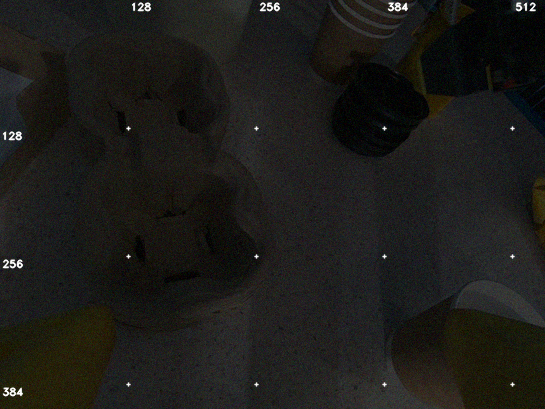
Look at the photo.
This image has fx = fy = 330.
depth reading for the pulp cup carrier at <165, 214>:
0.235 metres
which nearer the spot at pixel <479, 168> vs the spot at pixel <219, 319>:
The spot at pixel <219, 319>
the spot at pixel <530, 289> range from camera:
0.368 metres
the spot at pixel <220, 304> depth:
0.175 metres
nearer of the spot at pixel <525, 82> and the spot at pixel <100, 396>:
The spot at pixel <100, 396>
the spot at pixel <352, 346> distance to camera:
0.274 metres
